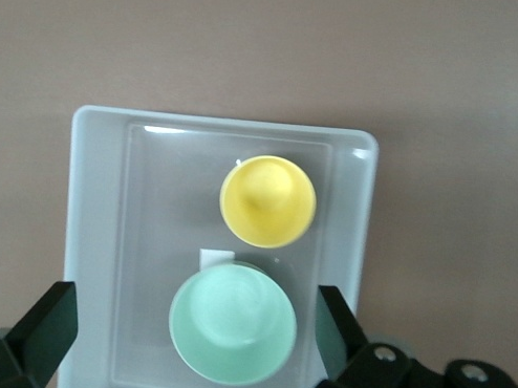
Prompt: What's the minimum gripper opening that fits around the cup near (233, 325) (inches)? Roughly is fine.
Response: 5 in.

